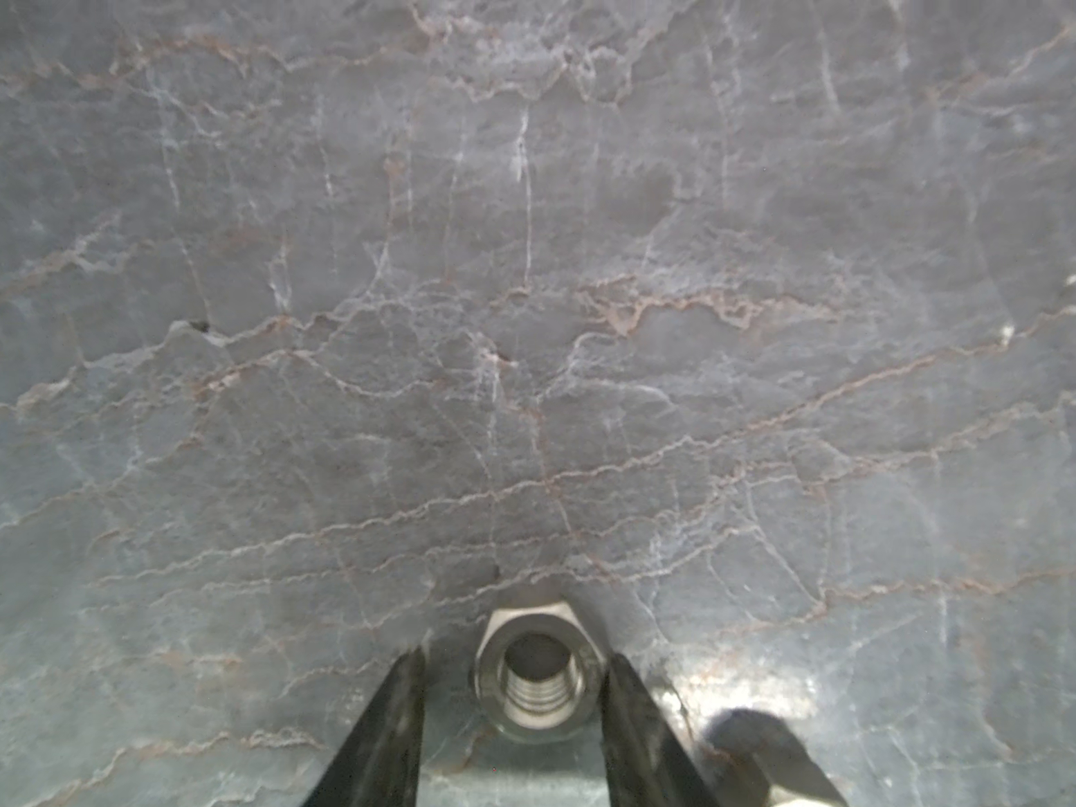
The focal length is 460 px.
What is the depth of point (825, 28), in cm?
9.1
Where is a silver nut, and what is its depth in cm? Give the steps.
Location: (538, 673)
Edge pixels: (523, 741), (553, 601)
Size in pixels = √((553 - 523)² + (741 - 601)²) = 143 px
Actual size ≈ 2.9 cm
Depth = focal length × actual size / size in pixels = 460 × 2.9 / 143 = 9.3 cm
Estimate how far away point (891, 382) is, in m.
0.09
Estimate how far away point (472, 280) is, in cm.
9.5
